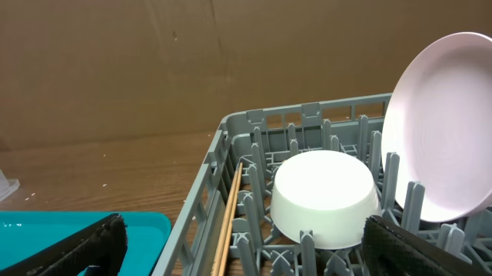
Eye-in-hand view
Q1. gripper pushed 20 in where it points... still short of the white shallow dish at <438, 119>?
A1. No

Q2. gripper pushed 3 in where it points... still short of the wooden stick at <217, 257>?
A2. Yes

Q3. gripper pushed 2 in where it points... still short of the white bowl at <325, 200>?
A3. Yes

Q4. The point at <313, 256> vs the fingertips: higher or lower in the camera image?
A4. Lower

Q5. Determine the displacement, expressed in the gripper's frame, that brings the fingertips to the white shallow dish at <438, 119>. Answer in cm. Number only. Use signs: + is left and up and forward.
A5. (-20.5, -2.0, +17.6)

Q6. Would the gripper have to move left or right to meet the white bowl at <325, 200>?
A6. right

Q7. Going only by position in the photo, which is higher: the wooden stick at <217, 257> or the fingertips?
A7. The fingertips

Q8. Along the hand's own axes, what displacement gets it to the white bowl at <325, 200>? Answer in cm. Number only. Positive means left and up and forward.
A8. (-7.4, -7.5, +11.1)

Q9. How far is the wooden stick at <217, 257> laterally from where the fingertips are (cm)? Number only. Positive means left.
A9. +2.8

